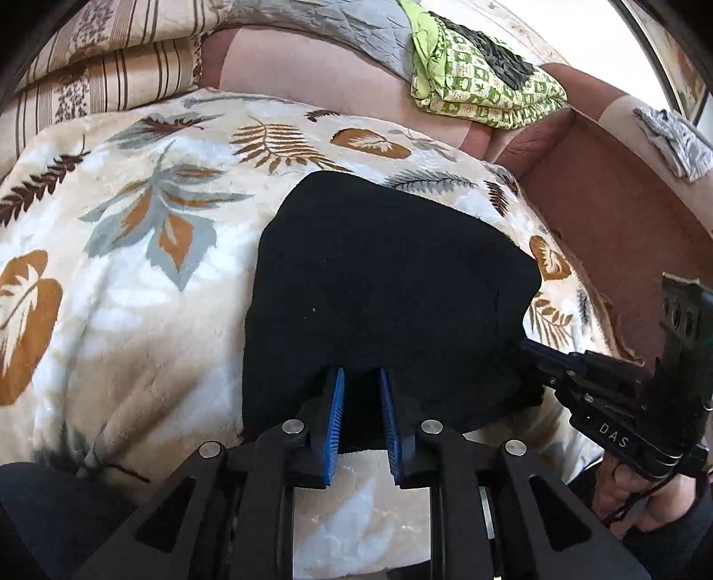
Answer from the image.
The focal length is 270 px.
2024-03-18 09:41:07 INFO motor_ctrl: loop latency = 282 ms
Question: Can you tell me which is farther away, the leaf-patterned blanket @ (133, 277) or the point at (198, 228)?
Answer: point at (198, 228)

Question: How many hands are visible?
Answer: One hand

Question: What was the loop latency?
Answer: 282 ms

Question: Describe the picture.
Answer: A black gripper with blue-lined jaws is in front of a folded black cloth lying on a leaf-patterned blanket, with a pinkish-brown sofa and other fabrics behind it.

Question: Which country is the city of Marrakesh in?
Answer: Morocco

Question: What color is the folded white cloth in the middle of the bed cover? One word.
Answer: Black

